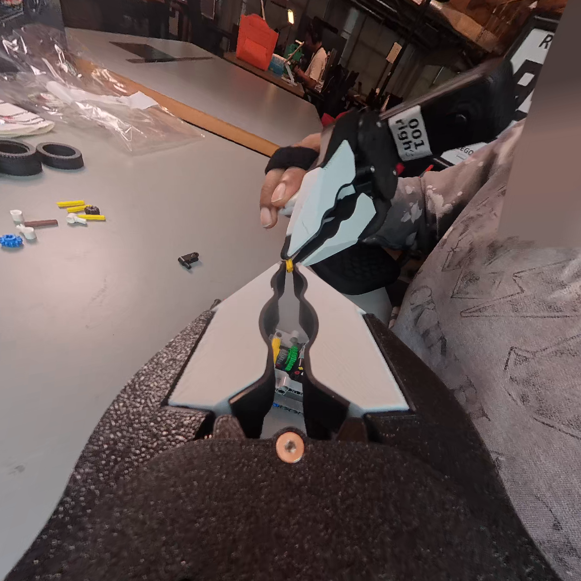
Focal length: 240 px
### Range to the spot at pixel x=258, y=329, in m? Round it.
0.09 meters

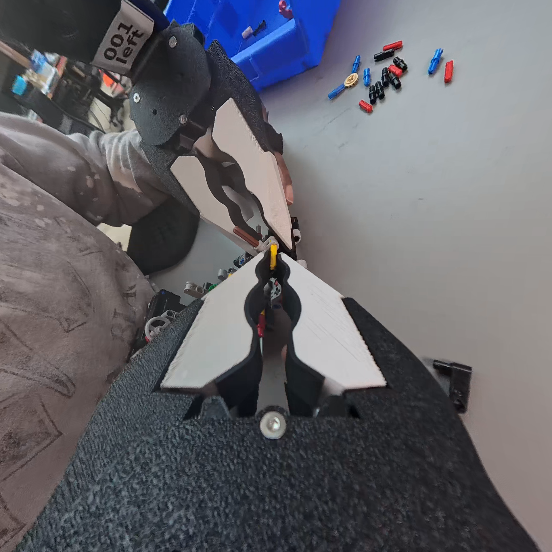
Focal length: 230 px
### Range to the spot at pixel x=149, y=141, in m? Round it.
0.17 meters

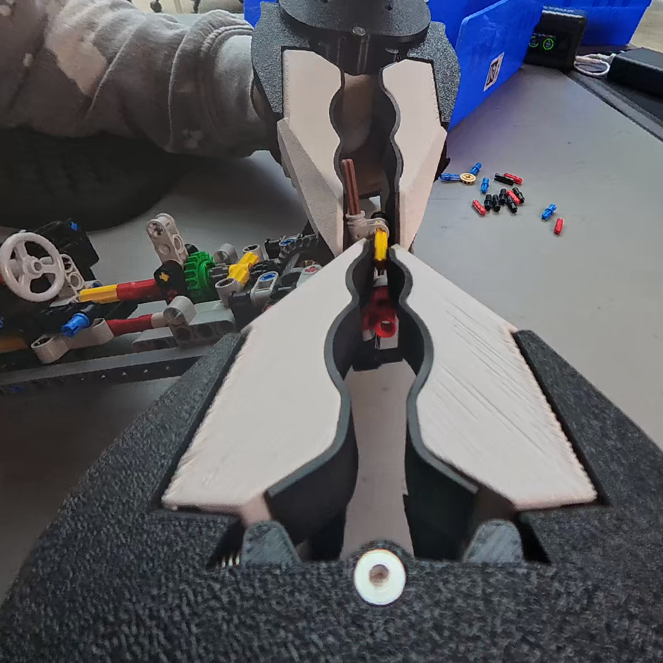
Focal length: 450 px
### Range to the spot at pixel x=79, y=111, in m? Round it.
0.32 meters

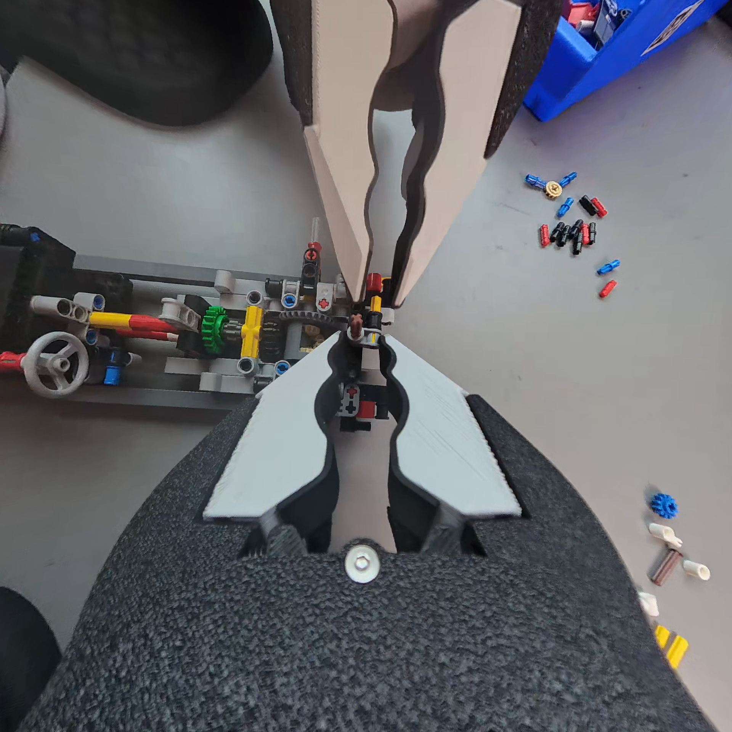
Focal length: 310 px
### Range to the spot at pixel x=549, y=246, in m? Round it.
0.22 meters

